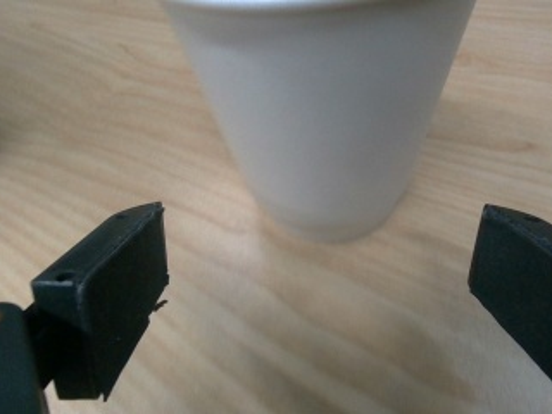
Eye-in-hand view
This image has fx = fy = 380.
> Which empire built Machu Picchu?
The Inca Empire
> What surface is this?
A light wood-grain surface
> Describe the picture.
A pale grey cup stands on a light wood-grain surface, with two black gripper fingers open in front of it.
> the depth at the cup at pixel (x=321, y=104)?
8.5 cm.
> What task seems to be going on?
The gripper seems to be approaching a cup, perhaps to pick it up.
> I want to know how far the spot at (x=73, y=202) is from the cup at pixel (x=321, y=104).
I get 14.0 cm.
